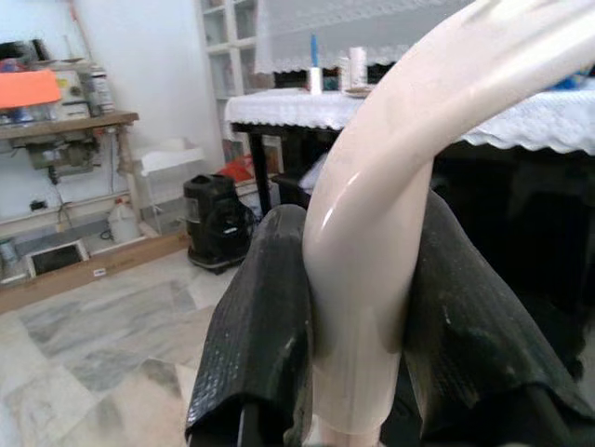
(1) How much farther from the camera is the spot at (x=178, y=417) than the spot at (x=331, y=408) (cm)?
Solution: about 89.4 cm
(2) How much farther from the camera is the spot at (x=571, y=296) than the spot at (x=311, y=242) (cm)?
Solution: about 89.0 cm
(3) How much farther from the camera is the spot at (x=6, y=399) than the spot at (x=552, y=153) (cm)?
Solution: about 19.4 cm
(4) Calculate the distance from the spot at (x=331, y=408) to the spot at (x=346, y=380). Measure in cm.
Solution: about 1.1 cm
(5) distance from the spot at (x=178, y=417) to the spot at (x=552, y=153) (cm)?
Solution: about 115.2 cm
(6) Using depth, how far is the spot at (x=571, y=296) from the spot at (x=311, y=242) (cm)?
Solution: about 114.4 cm
